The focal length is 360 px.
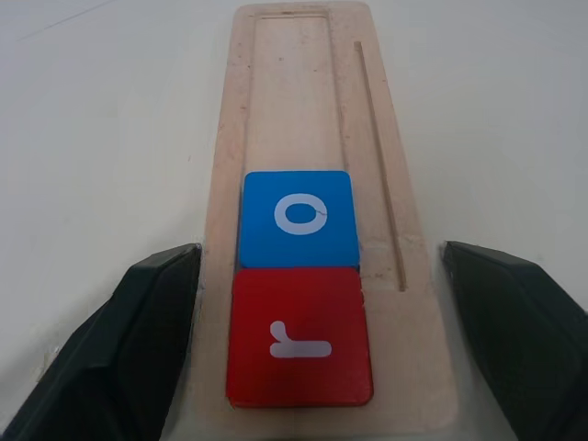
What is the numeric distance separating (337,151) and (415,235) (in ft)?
0.133

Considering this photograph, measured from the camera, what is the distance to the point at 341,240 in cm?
9.4

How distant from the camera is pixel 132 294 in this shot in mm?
68

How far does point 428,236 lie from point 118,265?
9.7 cm

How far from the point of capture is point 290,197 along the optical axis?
0.332 feet

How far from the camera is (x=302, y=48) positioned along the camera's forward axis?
15.4 cm

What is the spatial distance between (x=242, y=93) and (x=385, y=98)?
0.054 meters

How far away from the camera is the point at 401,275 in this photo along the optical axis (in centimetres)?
9.8

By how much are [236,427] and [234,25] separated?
15.9 cm

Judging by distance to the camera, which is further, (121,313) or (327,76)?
(327,76)

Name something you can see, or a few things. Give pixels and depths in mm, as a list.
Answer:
- long pale wooden tray [294,91]: 141 mm

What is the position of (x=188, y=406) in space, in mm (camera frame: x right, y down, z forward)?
(-24, 42, 82)

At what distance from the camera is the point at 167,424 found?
3.20 inches

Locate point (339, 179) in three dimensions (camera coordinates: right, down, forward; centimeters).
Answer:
(1.3, -1.2, 10.3)

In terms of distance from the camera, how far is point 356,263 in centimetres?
9.1

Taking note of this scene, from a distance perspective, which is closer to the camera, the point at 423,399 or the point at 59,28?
the point at 423,399

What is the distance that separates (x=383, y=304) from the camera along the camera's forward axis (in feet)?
0.302

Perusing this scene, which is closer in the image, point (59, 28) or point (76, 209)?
point (76, 209)
